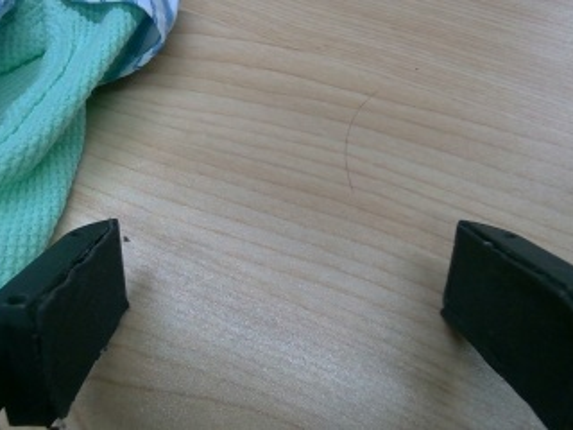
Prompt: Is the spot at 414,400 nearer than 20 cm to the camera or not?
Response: yep

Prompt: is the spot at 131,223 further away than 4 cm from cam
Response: yep

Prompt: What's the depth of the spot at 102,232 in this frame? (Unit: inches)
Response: approx. 3.0 in

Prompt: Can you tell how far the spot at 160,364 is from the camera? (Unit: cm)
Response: approx. 8.9 cm

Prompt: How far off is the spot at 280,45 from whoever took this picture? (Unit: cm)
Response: approx. 14.6 cm

